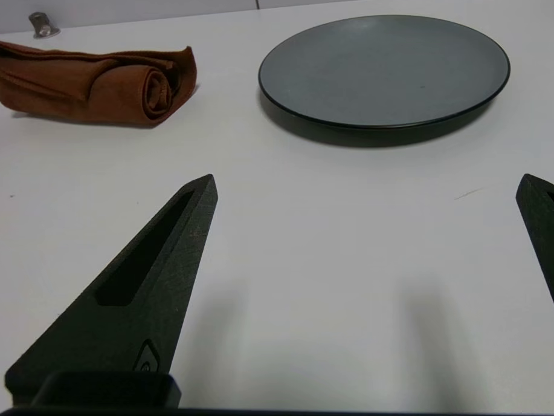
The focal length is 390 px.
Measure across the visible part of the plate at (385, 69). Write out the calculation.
True span ≈ 22.8 cm
Edge pixels: (258, 71), (509, 71)
Span in pixels = 509 - 258 = 251 px
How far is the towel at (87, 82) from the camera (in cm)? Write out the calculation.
True span ≈ 6.3 cm
Edge pixels: (86, 122), (88, 53)
Span in pixels = sqrt((88 - 86)^2 + (122 - 53)^2) = 69 px
Distance = focal length * true span / span in pixels = 390 * 6.3 / 69 = 35.6 cm
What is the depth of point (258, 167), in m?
0.310
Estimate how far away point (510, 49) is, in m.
0.430
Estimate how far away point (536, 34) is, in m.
0.454
